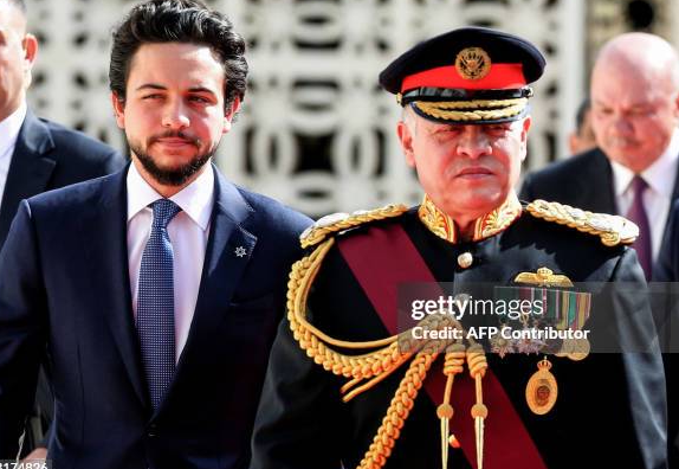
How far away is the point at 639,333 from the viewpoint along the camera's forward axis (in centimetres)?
665

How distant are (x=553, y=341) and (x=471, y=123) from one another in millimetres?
486

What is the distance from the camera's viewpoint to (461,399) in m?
6.70

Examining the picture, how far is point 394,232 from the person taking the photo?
23.3 ft

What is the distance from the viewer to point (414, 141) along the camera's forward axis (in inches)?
271

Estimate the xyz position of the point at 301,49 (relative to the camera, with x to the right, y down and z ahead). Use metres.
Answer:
(-0.20, -0.95, 16.55)

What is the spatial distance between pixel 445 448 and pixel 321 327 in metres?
0.48

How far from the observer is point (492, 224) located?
688 centimetres

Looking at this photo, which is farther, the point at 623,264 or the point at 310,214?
the point at 310,214

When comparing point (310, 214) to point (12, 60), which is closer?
point (12, 60)

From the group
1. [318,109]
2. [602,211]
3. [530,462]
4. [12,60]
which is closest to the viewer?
[530,462]

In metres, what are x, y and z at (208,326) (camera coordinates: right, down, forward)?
(-0.30, 0.21, 7.41)

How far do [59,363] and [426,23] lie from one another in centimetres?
921

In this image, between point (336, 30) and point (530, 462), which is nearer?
point (530, 462)

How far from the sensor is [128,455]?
7.39m

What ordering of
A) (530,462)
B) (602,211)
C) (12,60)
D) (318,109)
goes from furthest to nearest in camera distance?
1. (318,109)
2. (602,211)
3. (12,60)
4. (530,462)

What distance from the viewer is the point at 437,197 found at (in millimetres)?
6793

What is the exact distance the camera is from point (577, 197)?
11.8m

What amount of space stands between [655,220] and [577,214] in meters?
4.50

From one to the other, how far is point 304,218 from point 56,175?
1.60 m

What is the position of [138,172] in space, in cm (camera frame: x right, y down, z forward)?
(-48, -15, 770)

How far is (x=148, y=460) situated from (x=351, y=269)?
29.2 inches

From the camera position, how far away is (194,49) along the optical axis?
7613 mm
